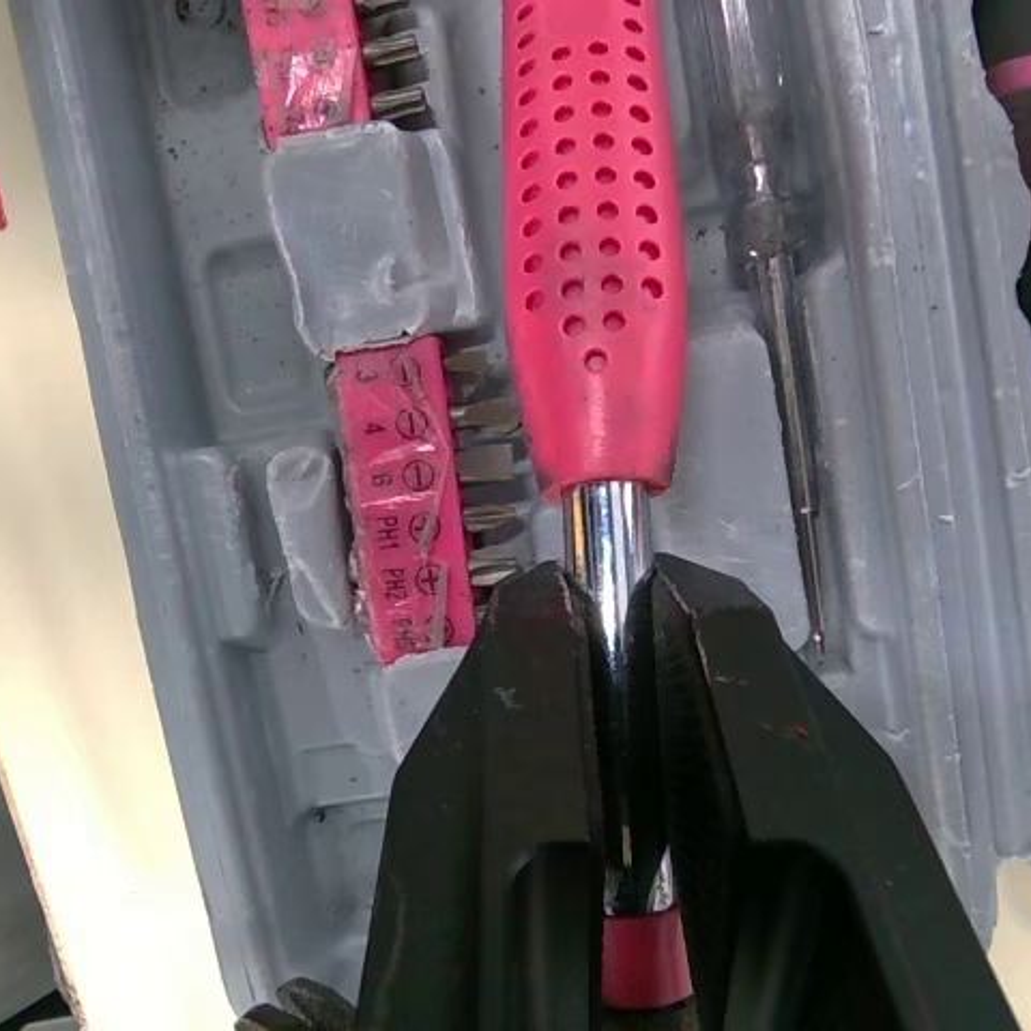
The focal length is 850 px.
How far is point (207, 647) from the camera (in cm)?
13.3
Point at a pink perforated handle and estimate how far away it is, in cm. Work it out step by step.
Pixel: (591, 202)
Opposite edges: (506, 251), (682, 242)
Size in pixels = √((682 − 506)² + (251 − 242)²) = 176 px
True size ≈ 2.1 cm
Depth = focal length × true size / size in pixels = 850 × 2.1 / 176 = 10.1 cm
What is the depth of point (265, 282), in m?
0.135
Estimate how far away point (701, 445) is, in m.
0.120
